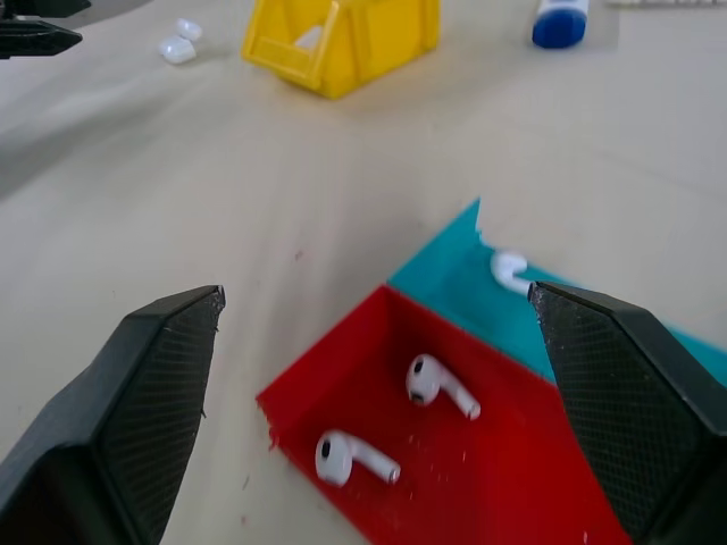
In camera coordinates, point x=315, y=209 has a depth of 294 mm.
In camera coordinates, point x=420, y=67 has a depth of 434 mm.
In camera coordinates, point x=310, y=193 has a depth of 307 mm.
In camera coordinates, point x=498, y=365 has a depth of 171 mm.
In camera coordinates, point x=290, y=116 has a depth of 391 mm.
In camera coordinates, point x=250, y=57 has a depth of 423 mm.
